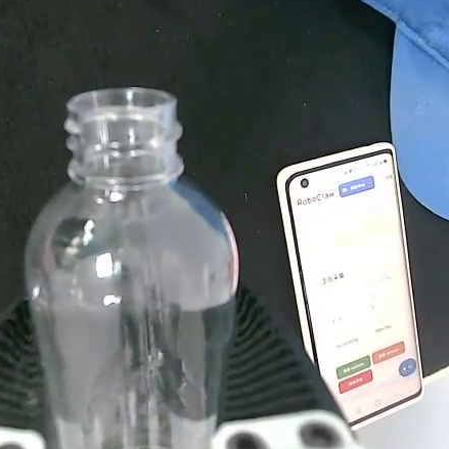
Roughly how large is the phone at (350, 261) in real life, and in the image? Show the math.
Real size ≈ 15.7 cm
Edges: (333, 154), (375, 419)
Size in pixels = √((375 - 333)² + (419 - 154)²) = 268 px
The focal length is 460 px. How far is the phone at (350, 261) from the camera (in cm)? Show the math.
Distance = focal length × real size / size in pixels = 460 × 15.7 / 268 = 26.9 cm
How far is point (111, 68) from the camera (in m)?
0.216
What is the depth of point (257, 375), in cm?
9.3
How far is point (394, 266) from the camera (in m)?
0.269
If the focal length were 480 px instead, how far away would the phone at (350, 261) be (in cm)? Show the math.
Distance = focal length × real size / size in pixels = 480 × 15.7 / 268 = 28.1 cm
